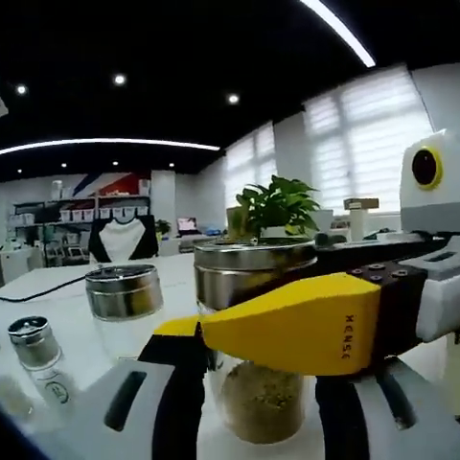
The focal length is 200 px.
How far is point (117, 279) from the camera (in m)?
0.087
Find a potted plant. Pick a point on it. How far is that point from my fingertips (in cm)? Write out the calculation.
Where the fingertips would meet: pixel (256, 305), depth: about 12.4 cm
Potted plant: pixel (276, 206), depth: about 84.0 cm
Ahead = object depth - fingertip depth = 84.0 - 12.4 = 71.6 cm
Right of the fingertips: about 7.0 cm
Down from the fingertips: about -14.1 cm
Straight-line distance = sqrt(ahead^2 + right^2 + down^2) = sqrt(71.6^2 + 7.0^2 + (-14.1)^2) = 73.3 cm
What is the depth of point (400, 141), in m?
1.672
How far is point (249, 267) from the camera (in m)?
0.066
